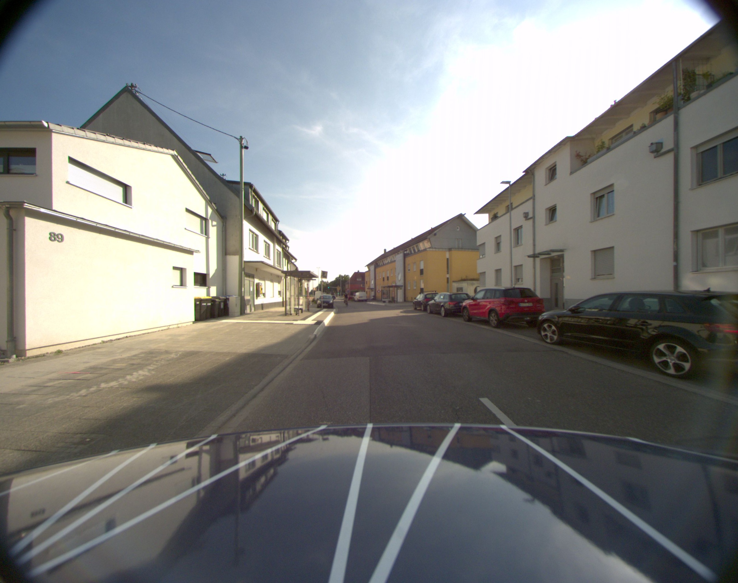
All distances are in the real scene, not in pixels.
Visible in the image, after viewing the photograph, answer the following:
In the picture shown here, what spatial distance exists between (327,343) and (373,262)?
5926cm

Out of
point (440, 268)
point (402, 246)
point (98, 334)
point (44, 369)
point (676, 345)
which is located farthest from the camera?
point (402, 246)

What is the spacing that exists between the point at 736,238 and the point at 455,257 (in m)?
29.3

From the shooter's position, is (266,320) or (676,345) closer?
(676,345)

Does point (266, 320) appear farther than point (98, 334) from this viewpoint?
Yes

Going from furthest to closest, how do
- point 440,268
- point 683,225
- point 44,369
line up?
point 440,268
point 683,225
point 44,369

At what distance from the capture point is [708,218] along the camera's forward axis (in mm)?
8022

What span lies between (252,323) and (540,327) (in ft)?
37.2

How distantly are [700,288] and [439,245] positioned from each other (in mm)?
29624

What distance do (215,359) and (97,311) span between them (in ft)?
12.0

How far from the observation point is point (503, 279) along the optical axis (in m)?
20.8

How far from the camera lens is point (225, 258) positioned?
48.8 ft

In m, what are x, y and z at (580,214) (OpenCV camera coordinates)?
(10.53, -4.00, 12.99)

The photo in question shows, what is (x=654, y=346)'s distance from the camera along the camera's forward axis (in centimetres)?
452

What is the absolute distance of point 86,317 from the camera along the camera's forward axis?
657 cm

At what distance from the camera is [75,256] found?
249 inches

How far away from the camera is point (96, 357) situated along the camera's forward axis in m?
6.06

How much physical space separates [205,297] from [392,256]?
4268cm

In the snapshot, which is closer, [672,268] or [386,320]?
[672,268]

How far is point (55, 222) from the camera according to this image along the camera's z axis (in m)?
5.72

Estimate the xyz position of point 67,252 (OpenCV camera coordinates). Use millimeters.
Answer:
(-7185, -997, 6135)

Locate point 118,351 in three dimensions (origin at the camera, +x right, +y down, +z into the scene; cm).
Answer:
(-639, 145, 658)

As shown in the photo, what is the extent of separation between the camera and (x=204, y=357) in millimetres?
6464
